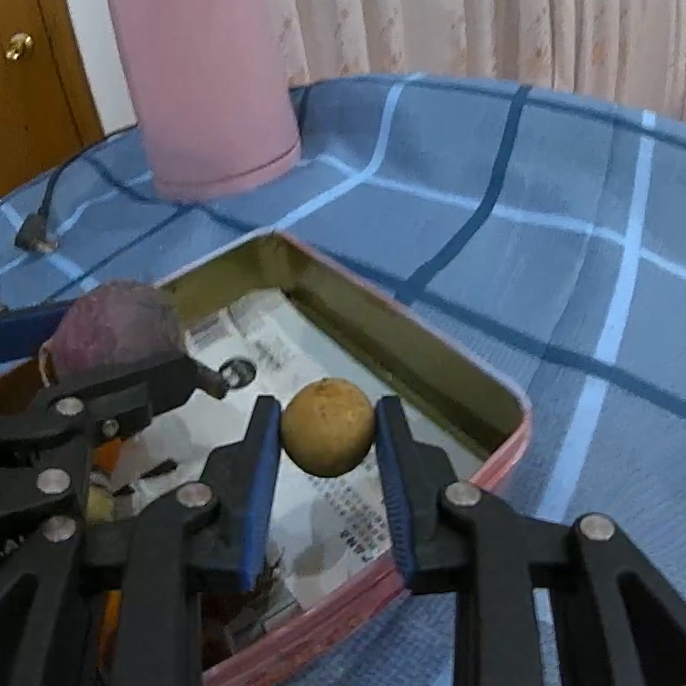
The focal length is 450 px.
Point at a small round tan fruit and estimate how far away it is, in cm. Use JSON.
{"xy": [328, 426], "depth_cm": 10.5}
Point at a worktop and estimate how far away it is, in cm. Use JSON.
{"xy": [629, 250], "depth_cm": 22.2}
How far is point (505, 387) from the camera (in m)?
0.121
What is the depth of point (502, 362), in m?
0.186
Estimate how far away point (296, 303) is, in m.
0.233
